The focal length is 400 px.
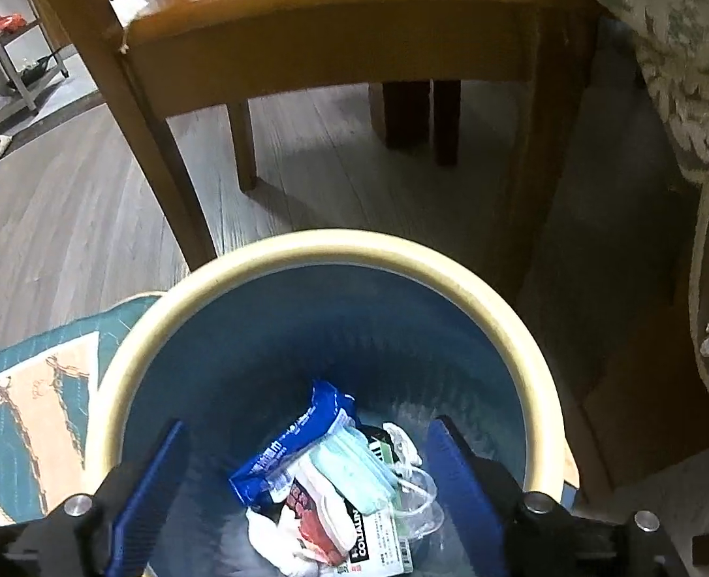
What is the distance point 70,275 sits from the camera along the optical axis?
0.64 metres

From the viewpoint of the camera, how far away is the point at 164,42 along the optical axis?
0.22 meters

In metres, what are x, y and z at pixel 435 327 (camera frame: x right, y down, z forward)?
(0.053, 0.025, 0.260)

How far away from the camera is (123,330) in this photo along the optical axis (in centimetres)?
26.2

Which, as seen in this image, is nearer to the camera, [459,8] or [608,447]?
[459,8]

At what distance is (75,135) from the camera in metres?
1.05

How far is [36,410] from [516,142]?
1.478ft

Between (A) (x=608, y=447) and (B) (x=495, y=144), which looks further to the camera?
(B) (x=495, y=144)

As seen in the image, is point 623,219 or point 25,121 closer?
point 623,219

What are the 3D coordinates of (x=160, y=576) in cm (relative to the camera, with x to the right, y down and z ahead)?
(-9.7, 14.9, 15.1)

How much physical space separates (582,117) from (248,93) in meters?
0.94

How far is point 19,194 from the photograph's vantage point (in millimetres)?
880

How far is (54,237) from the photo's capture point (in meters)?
0.72

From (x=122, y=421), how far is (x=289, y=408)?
0.18 metres

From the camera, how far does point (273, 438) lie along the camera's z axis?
34.0 centimetres

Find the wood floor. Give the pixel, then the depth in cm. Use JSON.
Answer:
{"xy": [6, 243], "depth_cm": 74.0}

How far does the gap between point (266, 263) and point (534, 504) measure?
216 millimetres

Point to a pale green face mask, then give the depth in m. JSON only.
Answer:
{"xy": [352, 472], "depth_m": 0.319}

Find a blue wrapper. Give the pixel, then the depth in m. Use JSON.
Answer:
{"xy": [287, 452], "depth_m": 0.332}

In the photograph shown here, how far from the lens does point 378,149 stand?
0.77m

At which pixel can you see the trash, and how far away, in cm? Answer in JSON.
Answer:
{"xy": [333, 504], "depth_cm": 30.4}
